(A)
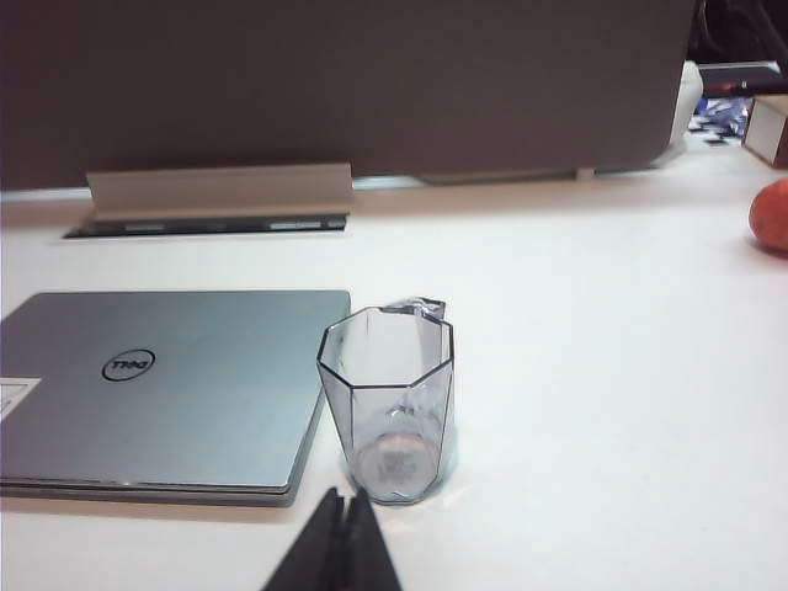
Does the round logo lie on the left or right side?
Left.
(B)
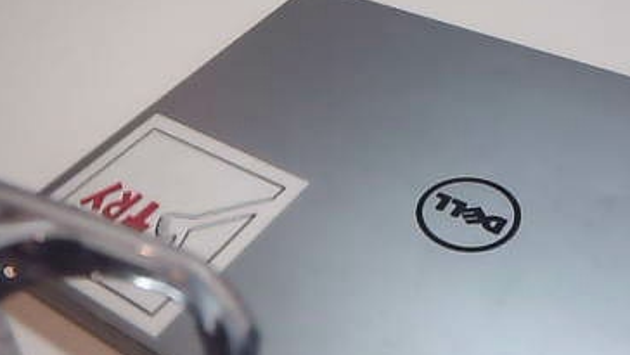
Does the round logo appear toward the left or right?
Right.
